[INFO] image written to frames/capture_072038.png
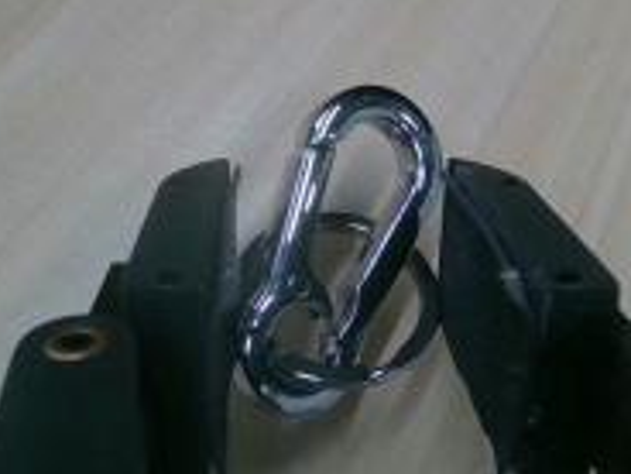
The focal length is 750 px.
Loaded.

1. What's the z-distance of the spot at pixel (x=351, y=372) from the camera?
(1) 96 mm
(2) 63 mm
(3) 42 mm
(1)
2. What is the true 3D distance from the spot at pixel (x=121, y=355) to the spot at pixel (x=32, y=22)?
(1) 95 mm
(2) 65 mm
(1)
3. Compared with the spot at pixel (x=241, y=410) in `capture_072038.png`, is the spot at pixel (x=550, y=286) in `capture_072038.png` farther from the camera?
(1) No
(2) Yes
(1)
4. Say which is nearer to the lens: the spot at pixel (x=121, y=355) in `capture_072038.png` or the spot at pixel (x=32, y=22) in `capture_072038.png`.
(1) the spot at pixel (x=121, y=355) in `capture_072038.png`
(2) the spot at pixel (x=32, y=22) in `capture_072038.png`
(1)
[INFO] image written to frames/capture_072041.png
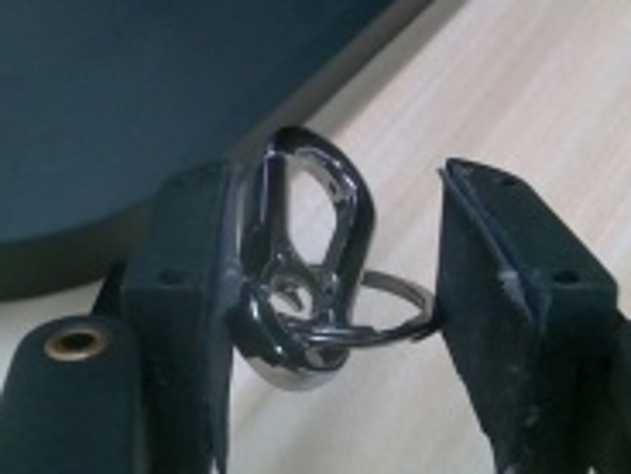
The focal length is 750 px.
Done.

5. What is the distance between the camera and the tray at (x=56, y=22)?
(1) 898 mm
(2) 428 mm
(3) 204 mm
(3)
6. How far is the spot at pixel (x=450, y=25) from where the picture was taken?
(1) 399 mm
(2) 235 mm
(2)
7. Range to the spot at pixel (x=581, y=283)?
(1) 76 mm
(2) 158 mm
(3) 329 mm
(1)
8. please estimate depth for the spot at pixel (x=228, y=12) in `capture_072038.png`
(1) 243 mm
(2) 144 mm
(2)
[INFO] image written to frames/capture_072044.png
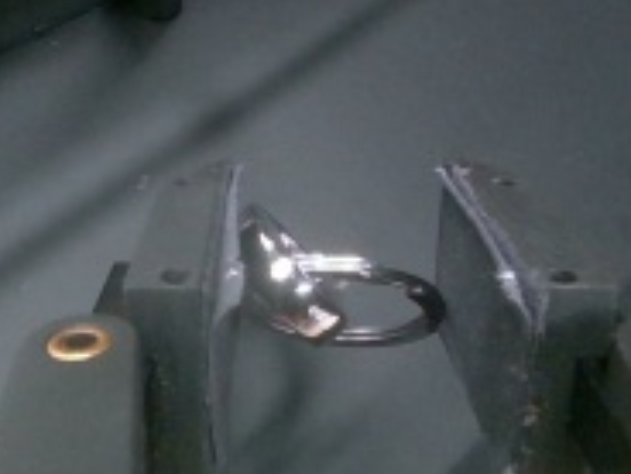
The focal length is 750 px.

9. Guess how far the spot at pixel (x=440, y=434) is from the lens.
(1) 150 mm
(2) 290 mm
(1)
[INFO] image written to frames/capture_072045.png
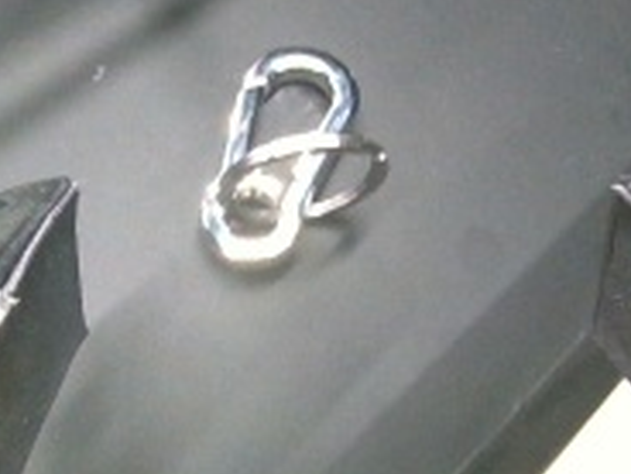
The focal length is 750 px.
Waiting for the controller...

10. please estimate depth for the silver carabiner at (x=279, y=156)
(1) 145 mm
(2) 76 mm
(1)
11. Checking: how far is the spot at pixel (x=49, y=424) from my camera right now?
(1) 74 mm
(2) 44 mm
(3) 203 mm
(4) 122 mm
(4)
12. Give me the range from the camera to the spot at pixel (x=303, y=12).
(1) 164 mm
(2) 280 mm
(1)
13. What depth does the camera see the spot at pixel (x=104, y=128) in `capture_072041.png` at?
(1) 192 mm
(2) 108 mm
(1)
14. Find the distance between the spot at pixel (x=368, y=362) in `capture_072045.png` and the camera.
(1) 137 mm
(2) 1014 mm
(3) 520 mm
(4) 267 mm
(1)
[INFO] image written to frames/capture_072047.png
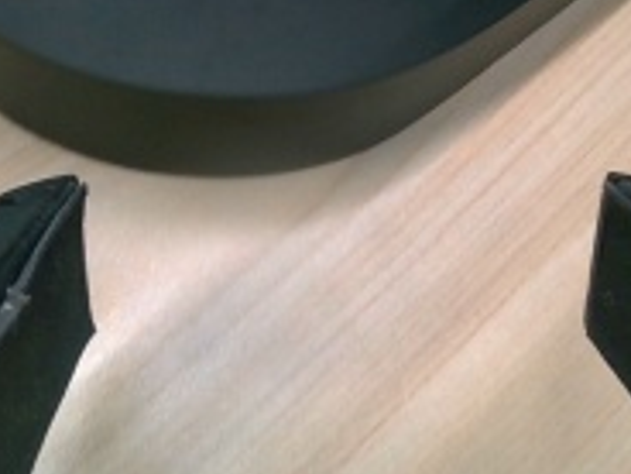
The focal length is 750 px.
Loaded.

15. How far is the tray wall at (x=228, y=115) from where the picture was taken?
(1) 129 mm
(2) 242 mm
(1)
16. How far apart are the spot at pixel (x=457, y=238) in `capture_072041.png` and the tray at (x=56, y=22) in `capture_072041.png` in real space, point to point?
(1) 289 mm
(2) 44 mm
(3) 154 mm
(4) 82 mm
(3)
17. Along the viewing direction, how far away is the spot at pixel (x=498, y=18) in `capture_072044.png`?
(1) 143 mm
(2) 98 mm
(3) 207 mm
(3)
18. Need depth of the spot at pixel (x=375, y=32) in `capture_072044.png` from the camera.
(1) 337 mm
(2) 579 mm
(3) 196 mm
(3)
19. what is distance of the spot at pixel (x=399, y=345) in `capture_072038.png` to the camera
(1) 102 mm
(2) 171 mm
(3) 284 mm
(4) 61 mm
(1)
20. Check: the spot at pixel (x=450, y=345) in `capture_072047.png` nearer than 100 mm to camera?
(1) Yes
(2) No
(2)
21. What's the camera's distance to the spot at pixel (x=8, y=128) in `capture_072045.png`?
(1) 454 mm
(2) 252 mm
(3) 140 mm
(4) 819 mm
(3)
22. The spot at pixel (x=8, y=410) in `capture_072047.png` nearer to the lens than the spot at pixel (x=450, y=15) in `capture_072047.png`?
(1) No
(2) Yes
(2)
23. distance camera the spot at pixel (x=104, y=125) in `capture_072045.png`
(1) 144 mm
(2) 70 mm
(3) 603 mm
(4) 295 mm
(1)
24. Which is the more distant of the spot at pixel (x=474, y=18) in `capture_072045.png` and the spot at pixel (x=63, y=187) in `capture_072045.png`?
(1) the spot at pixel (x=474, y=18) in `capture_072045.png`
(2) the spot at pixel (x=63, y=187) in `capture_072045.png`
(1)
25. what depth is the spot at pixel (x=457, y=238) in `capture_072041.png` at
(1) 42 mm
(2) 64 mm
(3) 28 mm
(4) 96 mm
(4)
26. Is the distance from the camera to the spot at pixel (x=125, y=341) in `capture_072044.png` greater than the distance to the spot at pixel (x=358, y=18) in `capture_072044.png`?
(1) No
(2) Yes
(1)
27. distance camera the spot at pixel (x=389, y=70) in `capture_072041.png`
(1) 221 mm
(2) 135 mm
(1)
